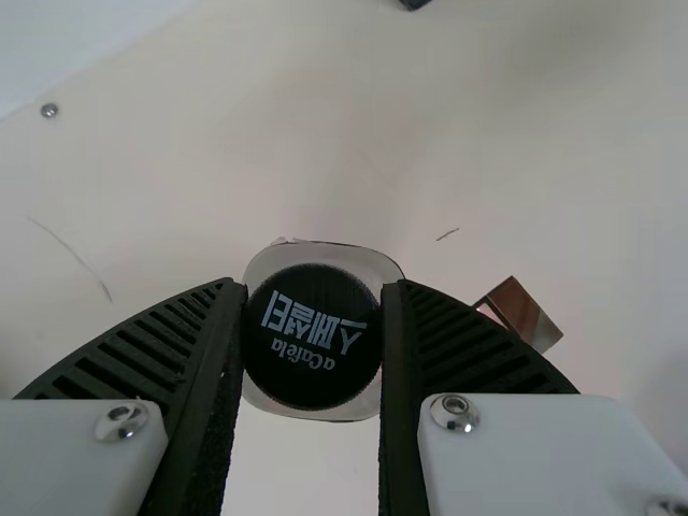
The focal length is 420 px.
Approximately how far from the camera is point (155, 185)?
348 mm

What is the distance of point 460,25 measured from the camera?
38.6 cm

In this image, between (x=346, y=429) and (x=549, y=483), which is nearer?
(x=549, y=483)

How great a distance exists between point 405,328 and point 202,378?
47 mm

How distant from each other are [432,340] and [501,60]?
363mm

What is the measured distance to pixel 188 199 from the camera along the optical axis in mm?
345

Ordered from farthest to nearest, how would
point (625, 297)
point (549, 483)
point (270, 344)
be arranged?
point (625, 297) → point (270, 344) → point (549, 483)

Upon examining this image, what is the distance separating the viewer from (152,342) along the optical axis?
0.09 m

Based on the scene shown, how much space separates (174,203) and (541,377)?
322 mm

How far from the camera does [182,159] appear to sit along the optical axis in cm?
35.3

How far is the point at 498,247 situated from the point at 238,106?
25.1 centimetres

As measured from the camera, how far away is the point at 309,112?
364 mm

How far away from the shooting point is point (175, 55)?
1.238 feet

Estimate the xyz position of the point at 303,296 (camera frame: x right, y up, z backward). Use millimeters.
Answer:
(-11, -12, -113)

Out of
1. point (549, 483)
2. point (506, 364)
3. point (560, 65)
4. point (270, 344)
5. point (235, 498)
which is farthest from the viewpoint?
point (560, 65)

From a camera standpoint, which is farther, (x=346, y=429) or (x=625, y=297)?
(x=625, y=297)

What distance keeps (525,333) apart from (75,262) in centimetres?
35.8

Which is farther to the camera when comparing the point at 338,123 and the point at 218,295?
the point at 338,123

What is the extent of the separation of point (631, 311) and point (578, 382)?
0.07 meters

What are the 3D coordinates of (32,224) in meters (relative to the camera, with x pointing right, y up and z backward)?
(-0.254, 0.022, -0.339)

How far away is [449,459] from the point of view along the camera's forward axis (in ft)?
0.20

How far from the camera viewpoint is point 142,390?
0.08 m

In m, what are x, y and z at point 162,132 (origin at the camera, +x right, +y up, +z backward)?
(-0.156, 0.102, -0.359)
